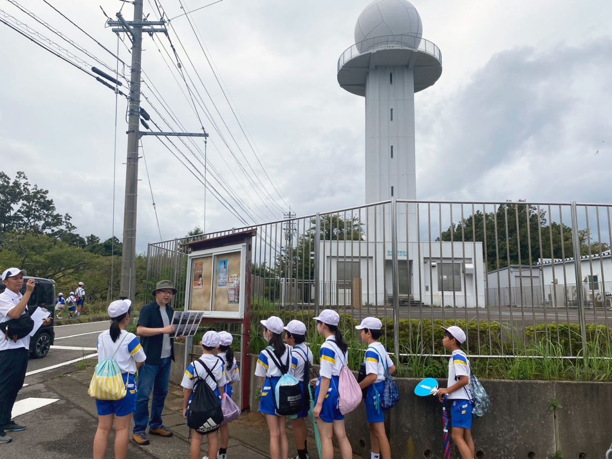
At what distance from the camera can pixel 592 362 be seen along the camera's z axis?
5.28 metres

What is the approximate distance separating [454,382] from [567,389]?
1499mm

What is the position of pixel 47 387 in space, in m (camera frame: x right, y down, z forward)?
(-4.64, 2.84, 8.07)

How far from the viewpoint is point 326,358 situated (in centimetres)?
432

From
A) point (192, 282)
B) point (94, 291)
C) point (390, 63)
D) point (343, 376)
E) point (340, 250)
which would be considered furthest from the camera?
point (94, 291)

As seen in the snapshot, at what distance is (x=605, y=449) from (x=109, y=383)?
5.22 meters

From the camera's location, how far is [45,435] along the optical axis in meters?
5.50

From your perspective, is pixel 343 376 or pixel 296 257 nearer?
pixel 343 376

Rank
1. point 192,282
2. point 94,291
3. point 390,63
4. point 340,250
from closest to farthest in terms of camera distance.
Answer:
1. point 340,250
2. point 192,282
3. point 390,63
4. point 94,291

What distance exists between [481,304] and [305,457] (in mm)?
2802

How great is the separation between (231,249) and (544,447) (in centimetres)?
480

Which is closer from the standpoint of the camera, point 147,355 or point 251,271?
point 147,355

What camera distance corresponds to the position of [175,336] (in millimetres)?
5918

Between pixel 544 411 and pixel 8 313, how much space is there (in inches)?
243

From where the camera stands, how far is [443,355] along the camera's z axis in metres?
5.55

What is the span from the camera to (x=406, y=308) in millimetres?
5719

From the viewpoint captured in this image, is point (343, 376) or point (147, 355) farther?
point (147, 355)

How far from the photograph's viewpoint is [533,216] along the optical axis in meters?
5.91

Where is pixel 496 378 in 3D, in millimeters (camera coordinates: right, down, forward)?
(2243, 1754, 5281)

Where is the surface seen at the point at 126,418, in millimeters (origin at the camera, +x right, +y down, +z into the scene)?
(-1742, 1833, 4359)

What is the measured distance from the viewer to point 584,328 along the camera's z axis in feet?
18.2

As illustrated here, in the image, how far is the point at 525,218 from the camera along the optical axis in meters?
5.90

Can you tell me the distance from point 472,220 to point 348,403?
298cm
